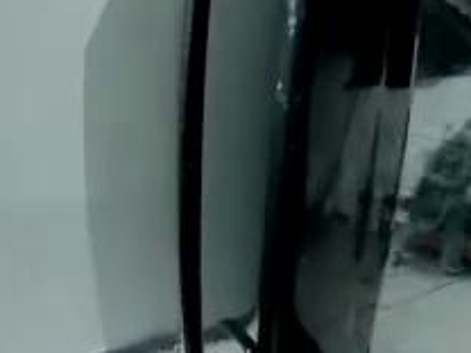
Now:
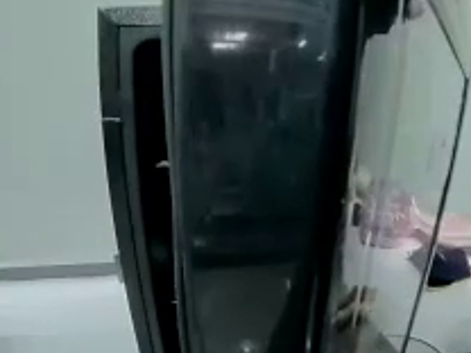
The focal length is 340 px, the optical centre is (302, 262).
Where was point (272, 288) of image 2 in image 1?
moved
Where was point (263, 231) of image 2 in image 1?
moved
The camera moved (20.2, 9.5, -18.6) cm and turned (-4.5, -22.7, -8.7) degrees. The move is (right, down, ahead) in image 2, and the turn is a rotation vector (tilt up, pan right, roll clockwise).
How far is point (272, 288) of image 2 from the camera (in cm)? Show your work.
Match in image 1: it moved, so can't triangulate
Depth ≈ 9.8 cm
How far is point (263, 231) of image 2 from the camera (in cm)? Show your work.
Match in image 1: it moved, so can't triangulate
Depth ≈ 9.5 cm
